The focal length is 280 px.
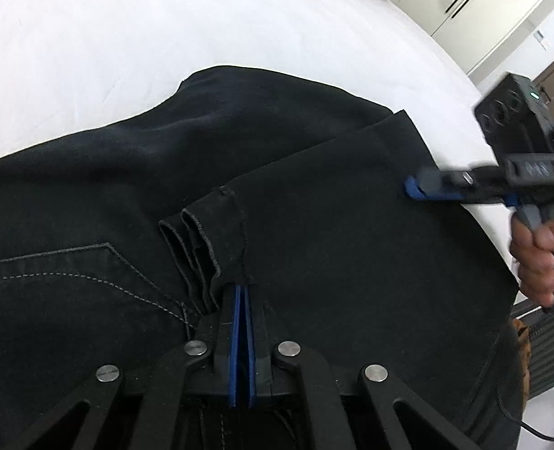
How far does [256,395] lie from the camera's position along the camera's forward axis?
6.5cm

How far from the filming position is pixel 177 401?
0.056 meters

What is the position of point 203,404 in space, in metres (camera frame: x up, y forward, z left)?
(-0.050, 0.065, 0.019)

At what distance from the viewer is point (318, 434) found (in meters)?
0.048

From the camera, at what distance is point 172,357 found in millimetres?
73

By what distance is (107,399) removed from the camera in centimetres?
5.2

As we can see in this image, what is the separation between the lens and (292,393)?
6.7 cm

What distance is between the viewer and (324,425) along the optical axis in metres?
0.050

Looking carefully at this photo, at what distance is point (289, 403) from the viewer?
67 mm

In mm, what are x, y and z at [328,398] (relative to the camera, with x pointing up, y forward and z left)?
(-42, 59, -14)

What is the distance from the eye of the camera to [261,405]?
0.066 m
